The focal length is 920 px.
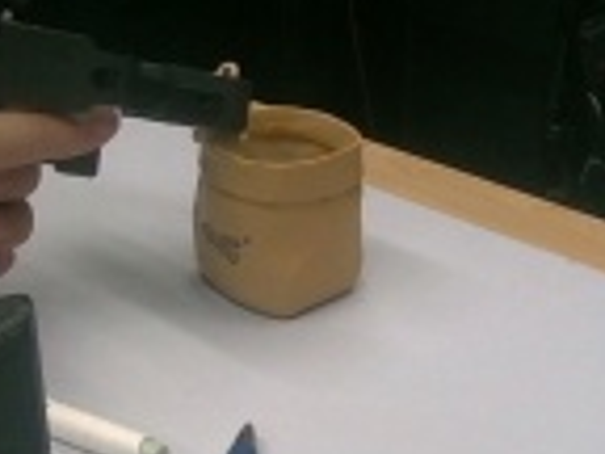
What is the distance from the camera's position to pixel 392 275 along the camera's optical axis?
463 millimetres

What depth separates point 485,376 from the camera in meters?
0.38

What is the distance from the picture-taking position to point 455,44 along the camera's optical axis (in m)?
1.50

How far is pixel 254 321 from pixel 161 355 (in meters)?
0.05

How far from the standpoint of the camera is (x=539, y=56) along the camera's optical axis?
1574 mm

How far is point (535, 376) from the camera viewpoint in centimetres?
37.9

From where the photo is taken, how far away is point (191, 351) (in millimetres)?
401

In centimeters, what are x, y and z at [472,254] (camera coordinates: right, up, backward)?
(9.1, -1.5, -48.1)

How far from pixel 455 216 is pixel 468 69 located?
3.318ft

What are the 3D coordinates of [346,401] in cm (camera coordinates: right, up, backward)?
(1.8, -7.1, -36.5)

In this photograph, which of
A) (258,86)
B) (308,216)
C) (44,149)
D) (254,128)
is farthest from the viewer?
(258,86)

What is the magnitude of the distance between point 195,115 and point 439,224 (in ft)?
0.59

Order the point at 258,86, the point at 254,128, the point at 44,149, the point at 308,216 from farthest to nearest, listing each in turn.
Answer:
the point at 258,86 > the point at 254,128 > the point at 308,216 > the point at 44,149

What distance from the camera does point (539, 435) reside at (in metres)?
0.34

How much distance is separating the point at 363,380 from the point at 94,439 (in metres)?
0.11

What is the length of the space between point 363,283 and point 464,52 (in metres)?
1.13

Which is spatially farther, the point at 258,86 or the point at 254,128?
the point at 258,86

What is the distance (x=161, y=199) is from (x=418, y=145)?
104.5 centimetres

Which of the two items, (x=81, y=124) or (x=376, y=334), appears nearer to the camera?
(x=81, y=124)

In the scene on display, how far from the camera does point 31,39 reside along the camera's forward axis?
357mm

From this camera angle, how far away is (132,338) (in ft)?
1.35

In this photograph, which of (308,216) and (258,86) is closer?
(308,216)

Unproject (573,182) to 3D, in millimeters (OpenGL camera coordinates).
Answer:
(589, 94, -1951)
